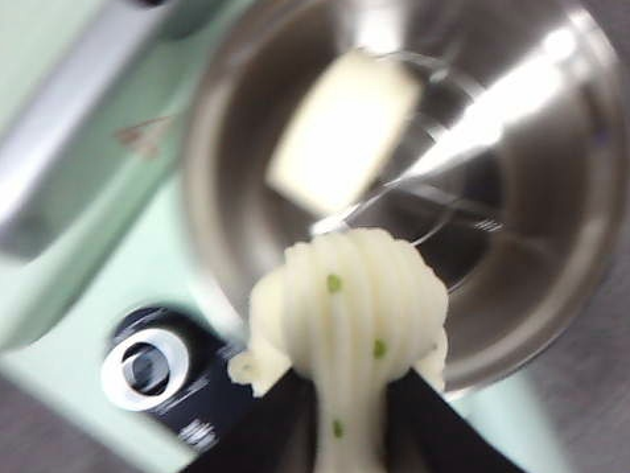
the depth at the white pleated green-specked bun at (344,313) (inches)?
4.2
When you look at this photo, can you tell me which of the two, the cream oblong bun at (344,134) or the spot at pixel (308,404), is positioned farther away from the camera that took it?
cream oblong bun at (344,134)
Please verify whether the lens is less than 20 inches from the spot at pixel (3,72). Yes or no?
Yes.
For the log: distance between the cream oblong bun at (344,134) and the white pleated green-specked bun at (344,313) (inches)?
4.5
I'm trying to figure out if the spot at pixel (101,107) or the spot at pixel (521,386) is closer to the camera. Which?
spot at pixel (101,107)
